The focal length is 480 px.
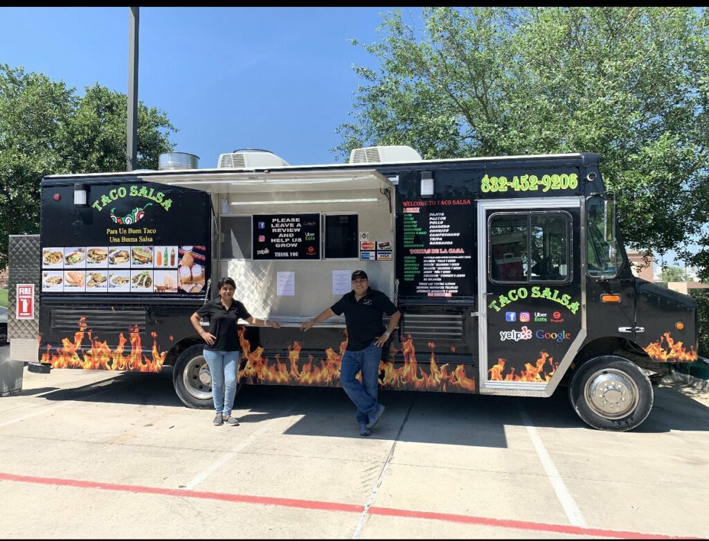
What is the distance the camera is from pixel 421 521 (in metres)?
3.48

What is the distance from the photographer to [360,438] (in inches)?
211

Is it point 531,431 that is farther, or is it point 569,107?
point 569,107

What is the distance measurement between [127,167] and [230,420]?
561 centimetres

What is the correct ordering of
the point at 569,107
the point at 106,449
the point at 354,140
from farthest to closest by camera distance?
1. the point at 354,140
2. the point at 569,107
3. the point at 106,449

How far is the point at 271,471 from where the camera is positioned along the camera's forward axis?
442cm

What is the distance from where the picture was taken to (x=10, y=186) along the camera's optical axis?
981cm

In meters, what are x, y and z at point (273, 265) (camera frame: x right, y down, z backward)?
(-1.12, -0.07, -6.59)

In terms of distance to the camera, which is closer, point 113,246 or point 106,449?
point 106,449

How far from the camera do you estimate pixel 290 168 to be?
20.4 ft

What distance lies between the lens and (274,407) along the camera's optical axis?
6602 mm

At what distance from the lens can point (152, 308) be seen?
638 centimetres

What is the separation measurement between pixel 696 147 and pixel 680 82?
1347 mm

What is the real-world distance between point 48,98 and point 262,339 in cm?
917

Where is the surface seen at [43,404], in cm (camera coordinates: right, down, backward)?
(-445, 191, -681)

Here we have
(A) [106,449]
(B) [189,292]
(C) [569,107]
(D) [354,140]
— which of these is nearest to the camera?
(A) [106,449]

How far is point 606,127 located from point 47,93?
11871mm

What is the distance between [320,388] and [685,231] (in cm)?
697

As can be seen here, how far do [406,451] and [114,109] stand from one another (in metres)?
11.0

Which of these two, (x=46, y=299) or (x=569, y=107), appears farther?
(x=569, y=107)

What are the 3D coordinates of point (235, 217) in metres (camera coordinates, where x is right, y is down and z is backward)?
(-1.66, -0.75, -6.66)

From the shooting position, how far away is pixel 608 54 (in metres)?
8.16

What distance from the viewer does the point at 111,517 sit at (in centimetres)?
354
